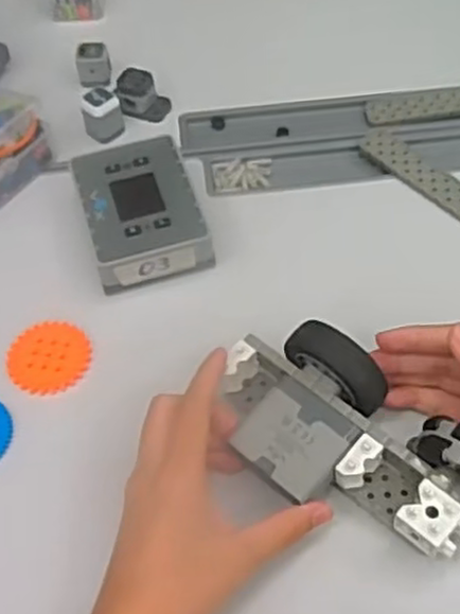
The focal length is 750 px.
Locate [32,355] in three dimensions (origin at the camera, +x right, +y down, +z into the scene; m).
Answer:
(-0.123, 0.031, 0.466)

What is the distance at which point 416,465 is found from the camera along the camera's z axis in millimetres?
374

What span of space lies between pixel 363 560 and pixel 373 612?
0.03m

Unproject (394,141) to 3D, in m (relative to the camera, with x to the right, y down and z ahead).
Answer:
(0.121, -0.121, 0.554)

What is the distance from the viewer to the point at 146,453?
0.38 meters

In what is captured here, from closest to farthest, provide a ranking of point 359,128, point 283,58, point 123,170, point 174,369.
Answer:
point 174,369, point 123,170, point 359,128, point 283,58

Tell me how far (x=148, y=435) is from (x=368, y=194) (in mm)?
249

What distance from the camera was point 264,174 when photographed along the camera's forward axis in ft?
1.82

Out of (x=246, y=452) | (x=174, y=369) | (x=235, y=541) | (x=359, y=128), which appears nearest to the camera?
(x=235, y=541)

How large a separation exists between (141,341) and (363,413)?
0.487ft

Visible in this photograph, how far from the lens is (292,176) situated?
0.55 metres

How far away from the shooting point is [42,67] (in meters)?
0.62

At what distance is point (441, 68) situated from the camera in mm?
625

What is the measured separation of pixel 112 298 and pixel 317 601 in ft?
0.74

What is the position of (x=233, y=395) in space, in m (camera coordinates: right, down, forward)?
(0.002, 0.051, 0.433)

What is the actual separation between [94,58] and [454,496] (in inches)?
17.11

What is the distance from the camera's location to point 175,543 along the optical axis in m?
0.34

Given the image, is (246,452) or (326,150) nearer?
(246,452)

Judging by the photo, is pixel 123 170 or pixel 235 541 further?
pixel 123 170

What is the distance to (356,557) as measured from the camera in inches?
15.32

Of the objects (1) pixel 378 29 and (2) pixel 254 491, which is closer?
(2) pixel 254 491

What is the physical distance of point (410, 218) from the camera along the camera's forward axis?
0.51 m

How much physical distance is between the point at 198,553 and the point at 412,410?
0.514 feet
